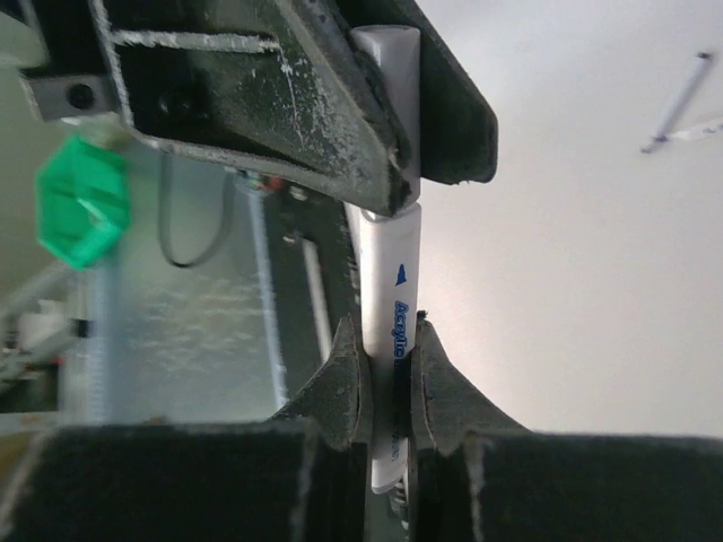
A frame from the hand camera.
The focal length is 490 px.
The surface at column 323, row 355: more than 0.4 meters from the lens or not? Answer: Yes
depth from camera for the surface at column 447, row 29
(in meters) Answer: 0.505 meters
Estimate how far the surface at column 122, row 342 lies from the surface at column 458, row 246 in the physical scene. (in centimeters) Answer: 53.2 centimeters
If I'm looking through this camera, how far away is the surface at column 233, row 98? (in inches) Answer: 4.2 inches
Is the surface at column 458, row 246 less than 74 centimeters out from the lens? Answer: Yes
